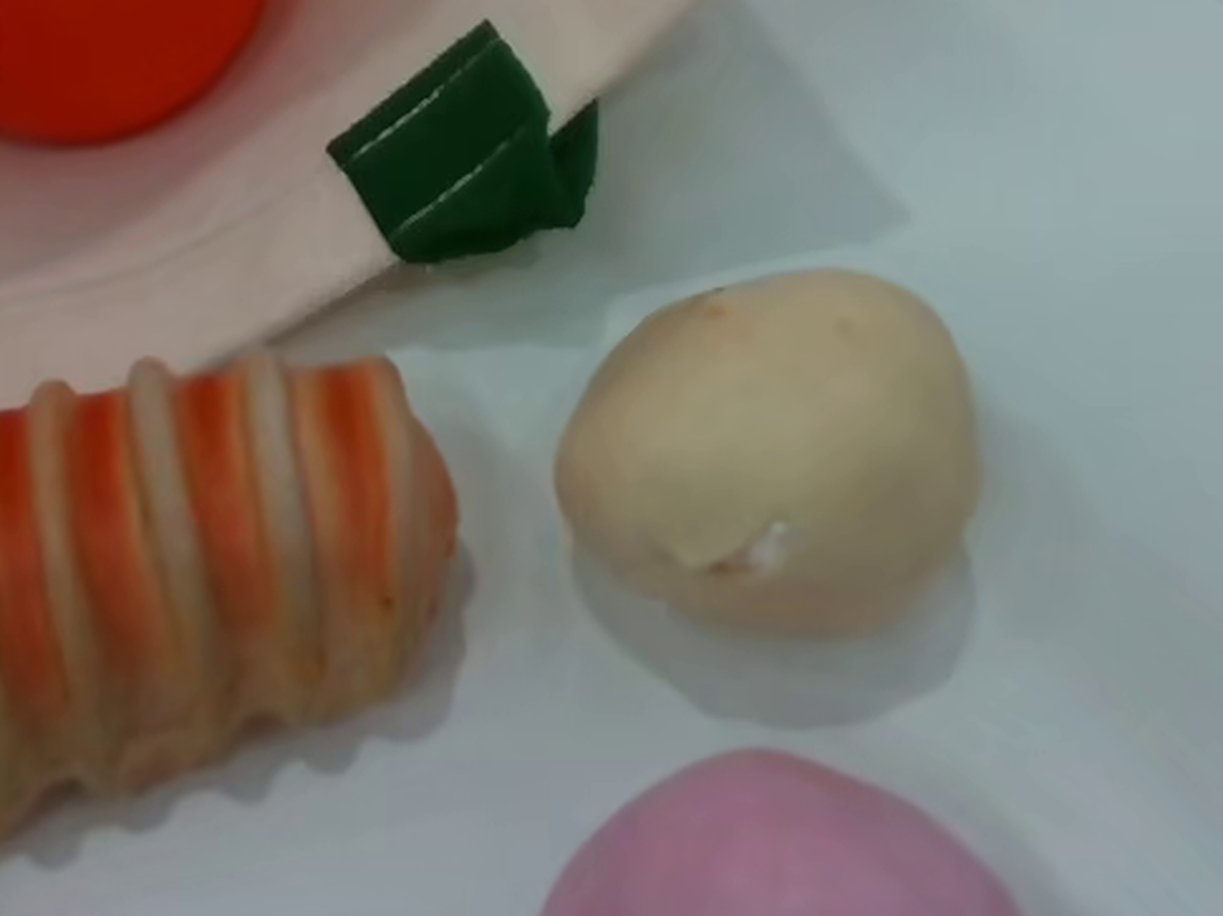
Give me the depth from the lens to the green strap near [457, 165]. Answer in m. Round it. roughly 0.26 m
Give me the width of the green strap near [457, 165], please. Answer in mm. roughly 35 mm
